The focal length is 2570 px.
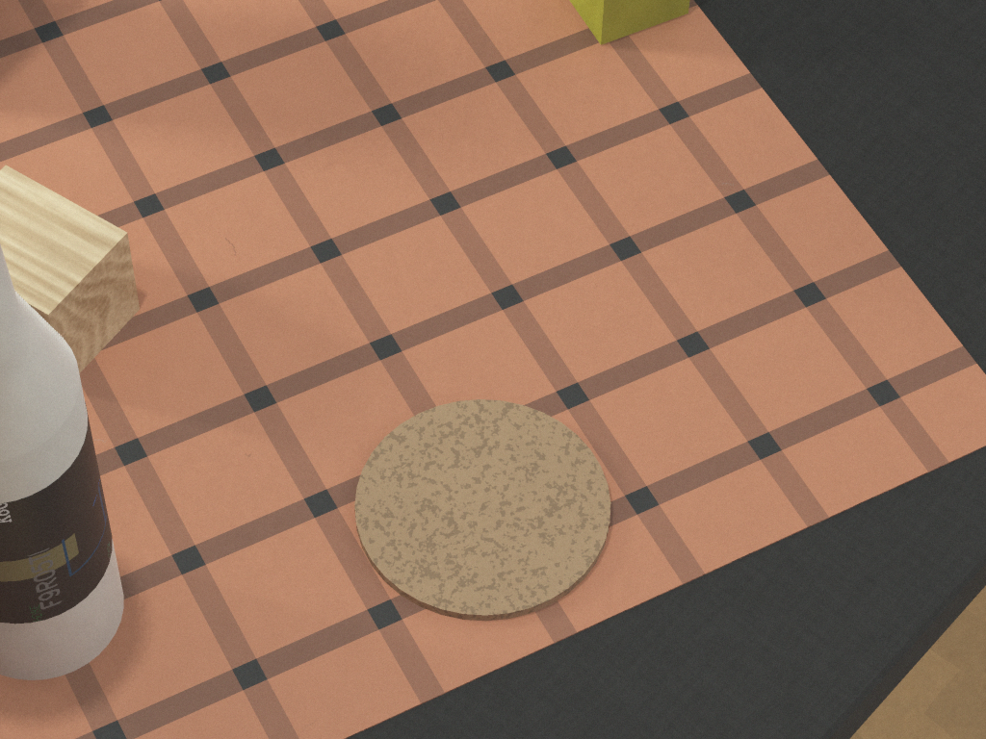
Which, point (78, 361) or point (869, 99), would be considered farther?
point (869, 99)

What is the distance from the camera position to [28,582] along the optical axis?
85.5 cm

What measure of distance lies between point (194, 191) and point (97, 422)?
11.8 cm

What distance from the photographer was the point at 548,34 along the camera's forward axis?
109.2cm

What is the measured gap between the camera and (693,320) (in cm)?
100.5

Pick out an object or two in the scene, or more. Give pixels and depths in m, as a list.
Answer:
- coaster (482, 510): 0.947 m

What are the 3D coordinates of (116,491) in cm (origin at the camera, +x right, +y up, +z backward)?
(-14.0, -4.5, -95.4)

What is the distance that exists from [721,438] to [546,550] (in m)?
0.09

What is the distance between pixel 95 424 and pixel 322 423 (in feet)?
0.28

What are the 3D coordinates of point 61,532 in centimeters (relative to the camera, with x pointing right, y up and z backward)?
(-14.2, -5.4, -84.2)

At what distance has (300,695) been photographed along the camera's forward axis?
35.66 inches

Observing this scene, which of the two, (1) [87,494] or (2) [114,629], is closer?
(1) [87,494]

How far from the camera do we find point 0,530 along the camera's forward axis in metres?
0.83

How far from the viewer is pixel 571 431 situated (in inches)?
38.12

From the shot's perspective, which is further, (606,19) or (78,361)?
(606,19)

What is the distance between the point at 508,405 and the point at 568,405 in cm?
2.3

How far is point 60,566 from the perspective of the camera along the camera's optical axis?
0.86 meters

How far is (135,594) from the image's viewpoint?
0.93m
